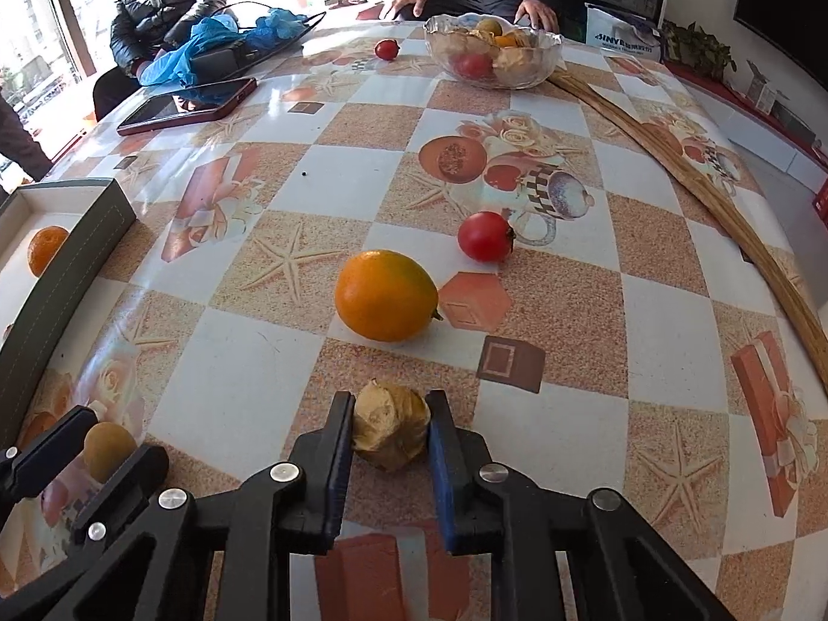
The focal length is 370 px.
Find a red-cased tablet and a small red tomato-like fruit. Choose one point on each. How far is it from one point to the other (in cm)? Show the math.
Red-cased tablet: at (188, 106), depth ~ 28.8 cm
Small red tomato-like fruit: at (486, 237), depth ~ 15.1 cm
Difference in the image plane ~ 29.2 cm
Depth difference = 28.8 - 15.1 = 13.7 cm
Total distance = sqrt(difference in the image plane**2 + depth difference**2) = sqrt(29.2**2 + 13.7**2) = 32.3 cm
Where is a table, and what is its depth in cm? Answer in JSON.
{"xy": [682, 317], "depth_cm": 14.1}
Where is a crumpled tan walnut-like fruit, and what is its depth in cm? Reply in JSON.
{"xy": [390, 425], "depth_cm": 10.0}
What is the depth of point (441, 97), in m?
0.26
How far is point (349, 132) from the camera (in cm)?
23.3
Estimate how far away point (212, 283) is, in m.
0.17
